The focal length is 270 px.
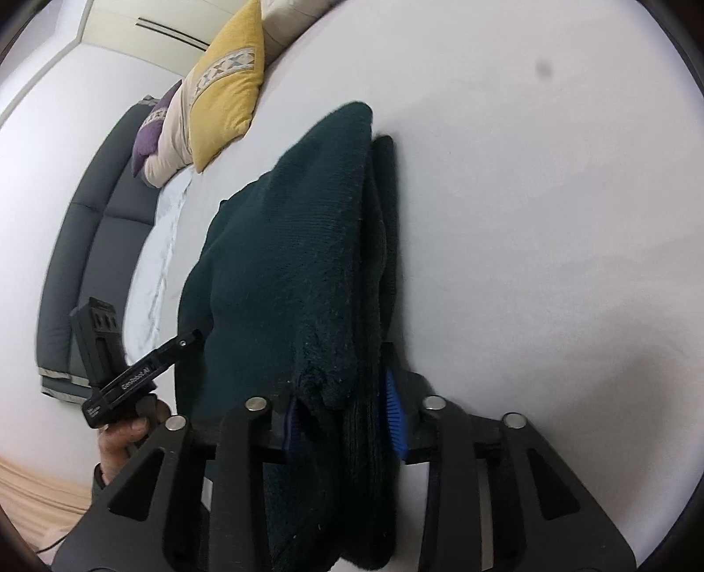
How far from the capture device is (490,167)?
85mm

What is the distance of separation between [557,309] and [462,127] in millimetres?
84

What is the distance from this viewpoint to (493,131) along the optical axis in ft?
0.280

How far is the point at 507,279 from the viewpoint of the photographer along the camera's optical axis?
7.6 centimetres

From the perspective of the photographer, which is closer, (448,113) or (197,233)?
(448,113)

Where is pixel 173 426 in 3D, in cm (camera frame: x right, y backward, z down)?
(-5.2, -5.9, 4.2)

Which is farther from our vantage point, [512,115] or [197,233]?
[197,233]

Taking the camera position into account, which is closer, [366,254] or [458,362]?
[458,362]

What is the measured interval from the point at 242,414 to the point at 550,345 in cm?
9.3

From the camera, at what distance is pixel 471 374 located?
79mm

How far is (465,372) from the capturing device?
3.17 inches

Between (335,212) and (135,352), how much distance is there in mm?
1068

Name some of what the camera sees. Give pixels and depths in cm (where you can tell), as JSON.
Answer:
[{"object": "pillows", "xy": [162, 141], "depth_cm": 80.0}, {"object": "headboard", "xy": [87, 247]}]

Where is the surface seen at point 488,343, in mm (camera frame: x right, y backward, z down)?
(43, -77, 18)

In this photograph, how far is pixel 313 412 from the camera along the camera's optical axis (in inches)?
3.52

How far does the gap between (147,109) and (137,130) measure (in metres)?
0.275

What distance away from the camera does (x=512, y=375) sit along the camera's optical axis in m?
0.069

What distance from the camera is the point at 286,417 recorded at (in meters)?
0.075
